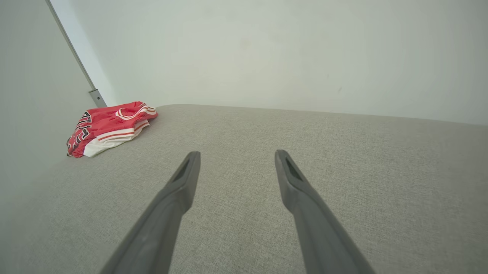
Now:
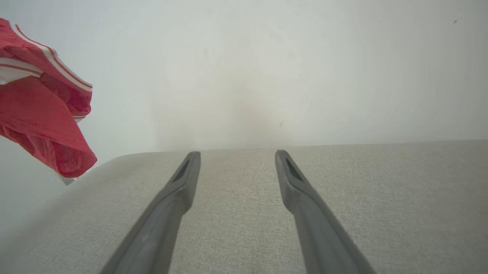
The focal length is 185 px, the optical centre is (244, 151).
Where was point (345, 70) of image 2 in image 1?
[441, 27]
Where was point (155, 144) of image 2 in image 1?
[198, 96]
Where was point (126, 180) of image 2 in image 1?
[176, 126]
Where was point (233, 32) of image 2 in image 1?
out of view
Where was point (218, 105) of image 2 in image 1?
[272, 58]
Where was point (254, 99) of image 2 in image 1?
[316, 52]
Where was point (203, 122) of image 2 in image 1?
[252, 76]
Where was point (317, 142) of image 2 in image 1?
[380, 112]
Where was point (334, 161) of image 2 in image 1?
[417, 132]
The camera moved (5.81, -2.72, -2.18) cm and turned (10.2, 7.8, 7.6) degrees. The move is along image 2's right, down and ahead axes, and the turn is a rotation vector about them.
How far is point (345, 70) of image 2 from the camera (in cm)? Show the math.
Same point in image 1: (441, 27)
Lens distortion: too large to triangulate
Estimated depth ~ 45.1 cm
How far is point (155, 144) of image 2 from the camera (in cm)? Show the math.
Same point in image 1: (198, 96)
Lens distortion: small
Corrected for the turn = (198, 96) rotated by (-10.2, -7.8, -7.6) degrees = (167, 137)
Shift in x = 167 - 155 = 12 px
Pixels from centre = 167 - 244 = -77 px
Depth = (focal length * move right - pixels from centre * move ahead) / shift = (185 * 5.81 - (-77) * (-2.18)) / 12 = (1074.85 - 167.86) / 12 = 906.99 / 12 = 75.6 cm
